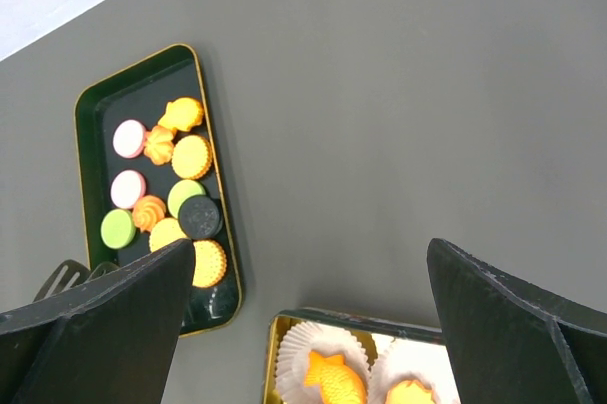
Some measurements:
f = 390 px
Viewing this photo on a small screen that starts at the top and scrolls down, which of the white paper cup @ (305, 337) or the cupped orange cookie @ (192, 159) comes into view first? Return JSON.
Answer: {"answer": "the cupped orange cookie"}
From the camera's view, the cupped orange cookie is on which side of the white paper cup: right or left? Return JSON.
Answer: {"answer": "left"}
If someone viewed this photo upside down, would the cupped orange cookie look higher than the white paper cup to them? Return JSON.
Answer: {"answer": "no"}
Shove the cupped orange cookie away from the white paper cup: does it go right or left in this picture? Return JSON.
Answer: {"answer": "left"}
